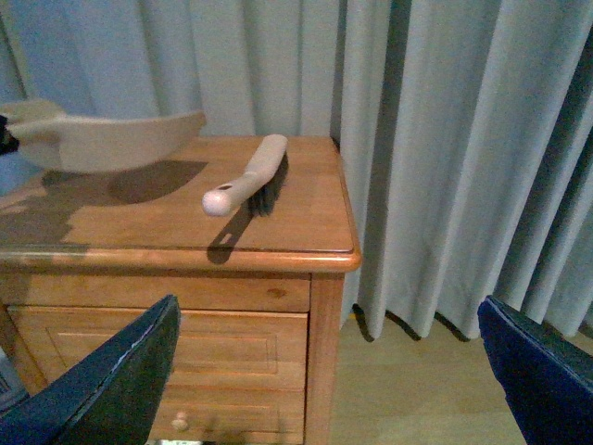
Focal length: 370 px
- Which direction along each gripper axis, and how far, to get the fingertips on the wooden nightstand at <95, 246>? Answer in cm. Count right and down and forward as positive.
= [-22.7, 14.8, 25.8]
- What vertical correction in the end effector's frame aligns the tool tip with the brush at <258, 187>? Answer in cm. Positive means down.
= 9.0
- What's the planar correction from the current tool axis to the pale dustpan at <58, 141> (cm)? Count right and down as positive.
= [-23.8, 3.5]
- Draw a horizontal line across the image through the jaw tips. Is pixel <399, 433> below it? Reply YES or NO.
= YES
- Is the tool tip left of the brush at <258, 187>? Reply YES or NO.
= NO
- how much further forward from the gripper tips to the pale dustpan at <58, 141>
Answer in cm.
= 26.9
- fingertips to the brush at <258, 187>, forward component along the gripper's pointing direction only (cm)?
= 28.2
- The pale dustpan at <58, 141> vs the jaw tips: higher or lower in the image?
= higher
